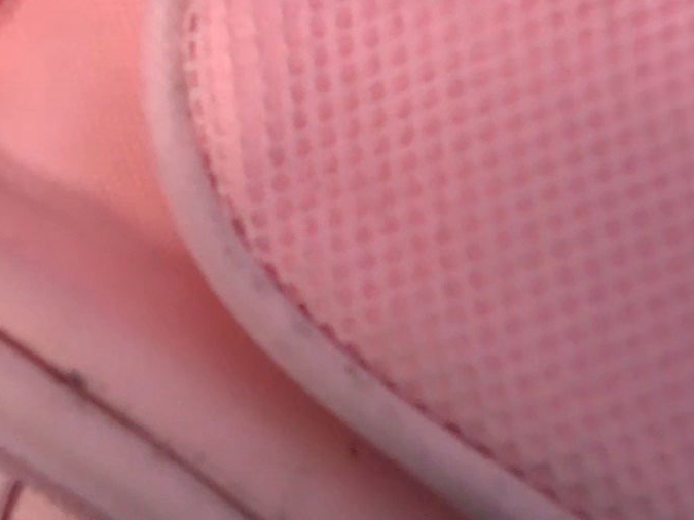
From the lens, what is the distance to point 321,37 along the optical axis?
0.205 ft

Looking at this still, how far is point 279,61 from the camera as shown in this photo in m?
0.063

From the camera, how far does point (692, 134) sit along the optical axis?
6.4 cm

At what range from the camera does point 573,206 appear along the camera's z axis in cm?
6.7

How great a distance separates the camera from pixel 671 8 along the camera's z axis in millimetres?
63

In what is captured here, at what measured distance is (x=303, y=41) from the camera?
2.47 inches
